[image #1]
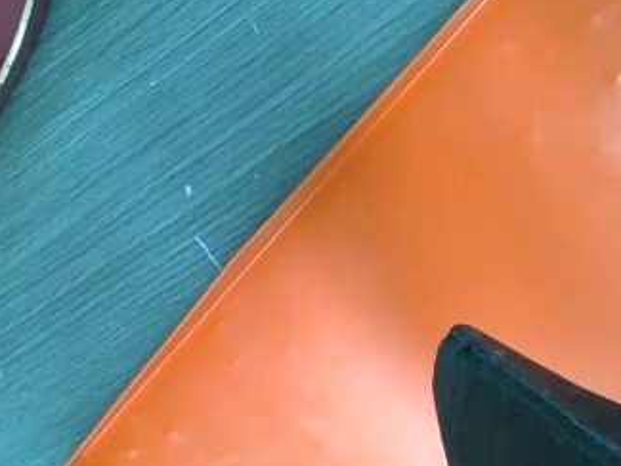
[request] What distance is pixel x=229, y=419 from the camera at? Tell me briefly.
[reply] The camera is separated from pixel x=229, y=419 by 12.2 in.
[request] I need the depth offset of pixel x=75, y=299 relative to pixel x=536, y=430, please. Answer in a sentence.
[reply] Pixel x=75, y=299 is farther from the camera than pixel x=536, y=430 by 8.3 in.
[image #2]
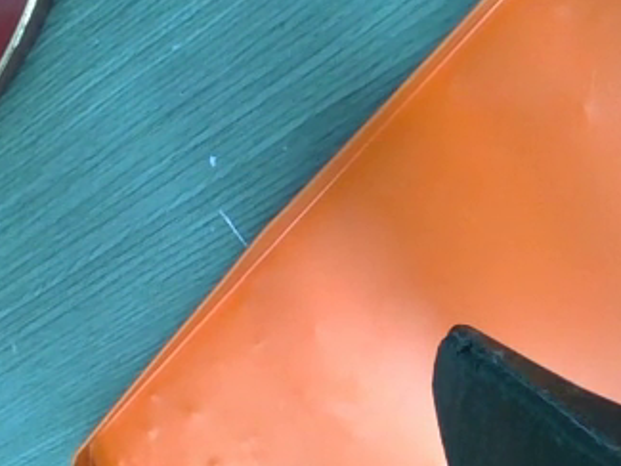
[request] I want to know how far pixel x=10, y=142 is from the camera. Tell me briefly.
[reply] The image puts pixel x=10, y=142 at a depth of 12.0 in.
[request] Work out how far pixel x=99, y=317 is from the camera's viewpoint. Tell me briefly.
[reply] The image puts pixel x=99, y=317 at a depth of 12.1 in.
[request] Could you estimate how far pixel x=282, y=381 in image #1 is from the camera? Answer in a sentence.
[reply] The distance from the camera to pixel x=282, y=381 in image #1 comes out to 11.9 in.
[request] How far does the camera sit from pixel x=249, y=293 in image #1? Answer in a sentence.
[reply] Judging by eye, pixel x=249, y=293 in image #1 is 11.9 in from the camera.
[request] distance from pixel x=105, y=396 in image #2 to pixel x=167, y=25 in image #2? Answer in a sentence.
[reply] In the real scene, pixel x=105, y=396 in image #2 and pixel x=167, y=25 in image #2 are separated by 5.5 in, point to point.
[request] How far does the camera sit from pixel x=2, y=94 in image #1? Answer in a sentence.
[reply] The image puts pixel x=2, y=94 in image #1 at a depth of 11.6 in.
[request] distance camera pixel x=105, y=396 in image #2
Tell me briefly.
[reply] The depth of pixel x=105, y=396 in image #2 is 12.3 in.
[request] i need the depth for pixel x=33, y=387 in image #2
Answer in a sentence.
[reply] Pixel x=33, y=387 in image #2 appears at a camera distance of 12.6 in.
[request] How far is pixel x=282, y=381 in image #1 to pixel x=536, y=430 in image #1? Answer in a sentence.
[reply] The distance of pixel x=282, y=381 in image #1 from pixel x=536, y=430 in image #1 is about 8.0 in.
